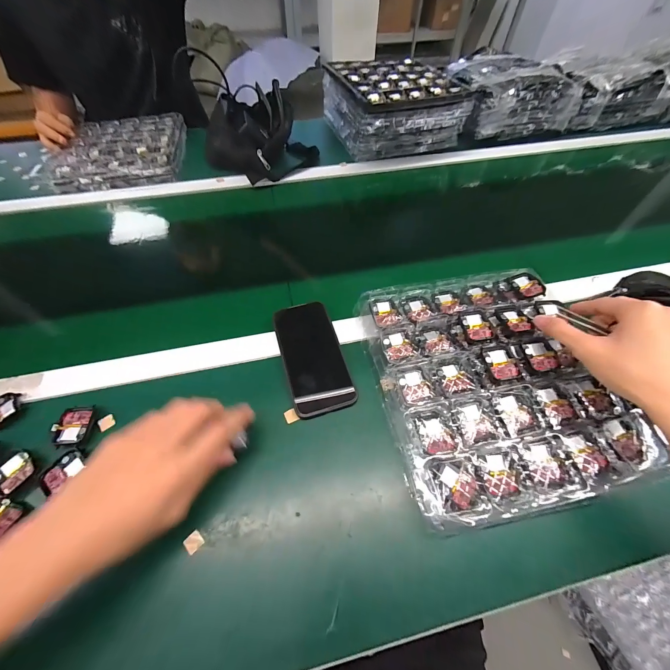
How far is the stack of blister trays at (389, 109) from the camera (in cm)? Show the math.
Edges: (324, 106), (474, 106)
Physical size across the view ≈ 37.0 cm
Apparent size = 474 - 324 = 150 px
Focal length ≈ 300 px
Depth = focal length * physical size / apparent size = 300 * 37.0 / 150 = 74.0 cm
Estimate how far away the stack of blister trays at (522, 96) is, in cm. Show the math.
Edges: (454, 79), (572, 80)
Physical size across the view ≈ 30.9 cm
Apparent size = sqrt((572 - 454)^2 + (80 - 79)^2) = 118 px
Depth = focal length * physical size / apparent size = 300 * 30.9 / 118 = 78.6 cm
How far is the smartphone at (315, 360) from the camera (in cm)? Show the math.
Edges: (295, 305), (328, 412)
Physical size across the view ≈ 14.8 cm
Apparent size = sqrt((328 - 295)^2 + (412 - 305)^2) = 112 px
Depth = focal length * physical size / apparent size = 300 * 14.8 / 112 = 39.6 cm
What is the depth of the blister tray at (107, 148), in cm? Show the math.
Edges: (44, 163), (185, 147)
Physical size across the view ≈ 32.8 cm
Apparent size = sqrt((185 - 44)^2 + (163 - 147)^2) = 142 px
Depth = focal length * physical size / apparent size = 300 * 32.8 / 142 = 69.3 cm
